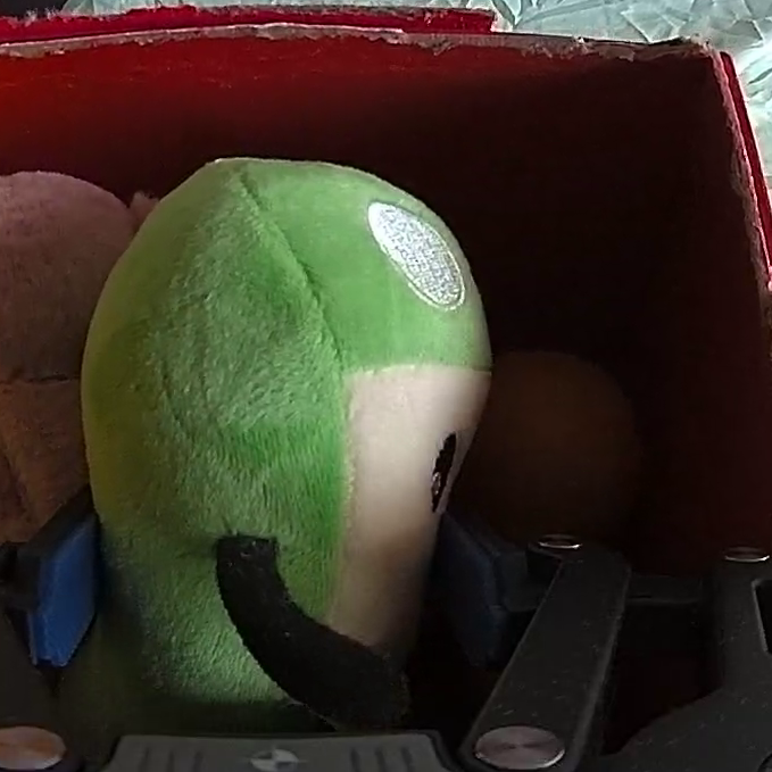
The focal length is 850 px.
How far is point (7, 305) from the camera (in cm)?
16.5
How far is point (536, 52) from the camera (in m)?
0.17
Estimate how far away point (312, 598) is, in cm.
10.3
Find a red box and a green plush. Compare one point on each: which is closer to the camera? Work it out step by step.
Red box: pixel (743, 197), depth ≈ 13.2 cm
Green plush: pixel (260, 376), depth ≈ 10.5 cm
Comparison: 10.5 < 13.2
Answer: green plush
